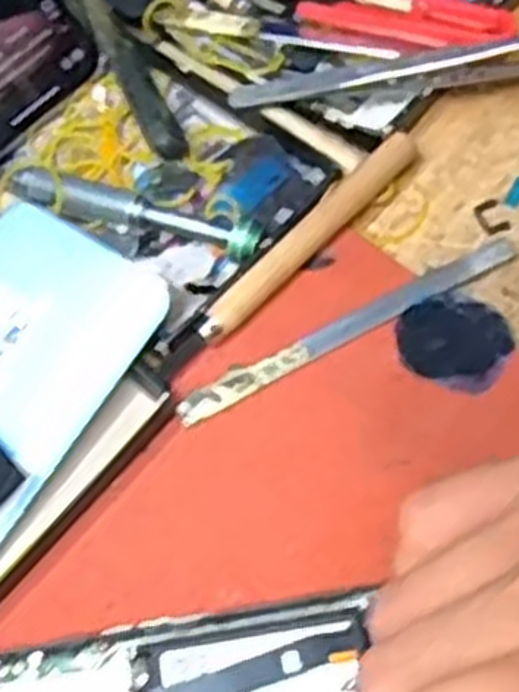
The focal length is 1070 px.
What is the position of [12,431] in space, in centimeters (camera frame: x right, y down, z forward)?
(-8.1, 2.8, 34.6)

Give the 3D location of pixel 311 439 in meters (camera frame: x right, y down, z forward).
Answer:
(0.017, 0.030, 0.350)

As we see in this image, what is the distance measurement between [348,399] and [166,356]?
0.208ft

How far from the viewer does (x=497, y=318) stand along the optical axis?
1.186 feet

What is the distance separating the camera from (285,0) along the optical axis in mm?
424

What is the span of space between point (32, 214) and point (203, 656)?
16.0cm

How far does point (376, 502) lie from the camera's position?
0.34 metres

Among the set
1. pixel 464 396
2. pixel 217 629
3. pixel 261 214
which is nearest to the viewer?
pixel 217 629

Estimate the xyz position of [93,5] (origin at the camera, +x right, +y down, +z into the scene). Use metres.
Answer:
(-0.066, -0.135, 0.421)

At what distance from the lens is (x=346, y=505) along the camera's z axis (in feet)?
1.11

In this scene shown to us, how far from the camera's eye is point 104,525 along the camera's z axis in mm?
346

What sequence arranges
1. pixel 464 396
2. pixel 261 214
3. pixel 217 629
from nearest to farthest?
1. pixel 217 629
2. pixel 464 396
3. pixel 261 214

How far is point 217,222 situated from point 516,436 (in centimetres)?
13.0

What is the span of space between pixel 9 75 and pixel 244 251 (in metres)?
0.12

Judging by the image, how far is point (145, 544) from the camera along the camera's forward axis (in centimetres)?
34.0

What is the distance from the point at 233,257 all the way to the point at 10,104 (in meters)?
0.11

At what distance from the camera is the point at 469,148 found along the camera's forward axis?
405 millimetres

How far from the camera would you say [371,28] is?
411mm

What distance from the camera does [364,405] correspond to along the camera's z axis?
0.35 m

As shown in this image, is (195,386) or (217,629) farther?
(195,386)

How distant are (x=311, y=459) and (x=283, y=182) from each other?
0.360 feet

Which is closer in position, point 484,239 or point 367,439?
point 367,439
